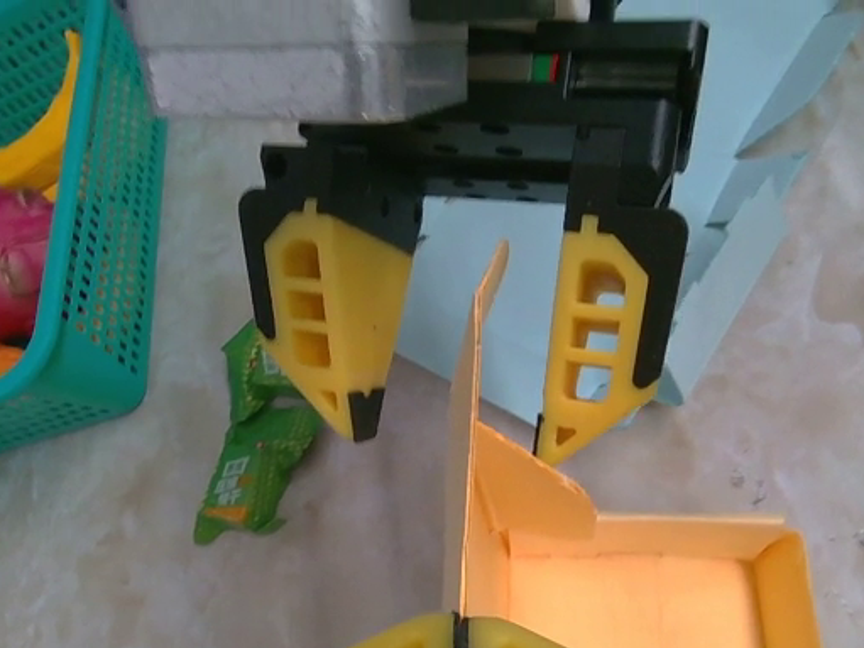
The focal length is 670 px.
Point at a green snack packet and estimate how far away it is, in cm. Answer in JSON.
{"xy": [267, 447], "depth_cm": 36.9}
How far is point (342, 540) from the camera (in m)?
0.352
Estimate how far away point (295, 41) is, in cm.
8.7
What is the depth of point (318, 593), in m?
0.346
